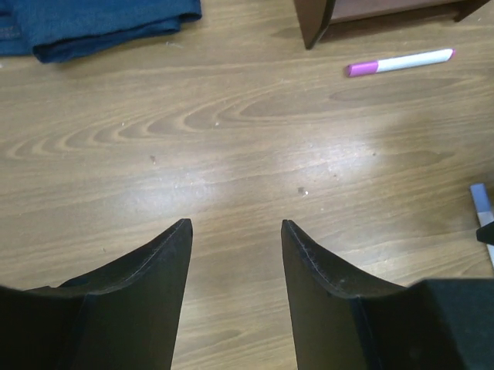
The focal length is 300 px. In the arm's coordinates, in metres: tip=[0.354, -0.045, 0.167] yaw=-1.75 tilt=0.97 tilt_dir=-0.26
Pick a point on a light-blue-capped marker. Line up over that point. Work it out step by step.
Light-blue-capped marker: at (479, 192)
Spot straight below the gripper: (225, 222)
Gap right in the picture ≈ 0.277 m
Gap up in the picture ≈ 0.030 m
Picture right, in the arm's axes = (cos(yaw), sin(yaw)) = (cos(-1.75), sin(-1.75)) = (-0.178, -0.984)
Picture up, in the arm's axes = (-sin(yaw), cos(yaw)) = (0.984, -0.178)
Move = gap right × picture right + gap up × picture up = 0.277 × (-0.178, -0.984) + 0.030 × (0.984, -0.178) = (-0.020, -0.278) m
Target = tip + move = (0.354, -0.045) + (-0.020, -0.278) = (0.334, -0.323) m
Distance to move = √((-0.020)² + (-0.278)²) = 0.279 m
Lined up before moving (within 0.02 m)? 0.279 ≥ 0.02, so no
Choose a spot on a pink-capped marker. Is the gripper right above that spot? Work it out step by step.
Pink-capped marker: at (428, 58)
Spot straight below the gripper: (225, 222)
Gap right in the picture ≈ 0.218 m
Gap up in the picture ≈ 0.174 m
Picture right, in the arm's axes = (cos(yaw), sin(yaw)) = (cos(-1.75), sin(-1.75)) = (-0.178, -0.984)
Picture up, in the arm's axes = (-sin(yaw), cos(yaw)) = (0.984, -0.178)
Move = gap right × picture right + gap up × picture up = 0.218 × (-0.178, -0.984) + 0.174 × (0.984, -0.178) = (0.132, -0.245) m
Target = tip + move = (0.354, -0.045) + (0.132, -0.245) = (0.486, -0.290) m
Distance to move = √(0.132² + (-0.245)²) = 0.278 m
Lined up (within 0.02 m)? 0.278 ≥ 0.02, so no
